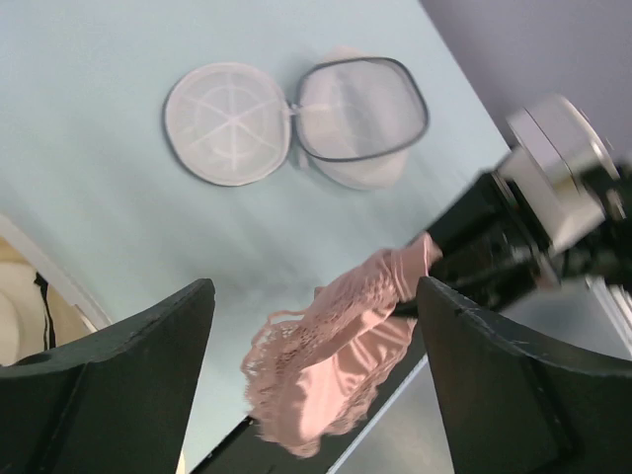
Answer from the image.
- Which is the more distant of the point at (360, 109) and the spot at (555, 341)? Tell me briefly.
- That would be the point at (360, 109).
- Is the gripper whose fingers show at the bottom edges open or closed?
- The gripper is open, with its two fingers well apart.
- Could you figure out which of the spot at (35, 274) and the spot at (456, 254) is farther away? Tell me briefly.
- The spot at (35, 274) is further away.
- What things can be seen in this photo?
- Pink frilly fabric, pale rounded dark-edged pieces, a black and silver mechanism, dark gripper fingers, a pale surface
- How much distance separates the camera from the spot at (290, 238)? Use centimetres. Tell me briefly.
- Around 50.7 centimetres.
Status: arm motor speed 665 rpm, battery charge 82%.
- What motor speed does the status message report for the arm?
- The status message reports an arm motor speed of 665 rpm.
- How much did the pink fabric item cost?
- Can't tell from the photo
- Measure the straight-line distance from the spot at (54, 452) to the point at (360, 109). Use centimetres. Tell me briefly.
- It comes to 54.5 centimetres.
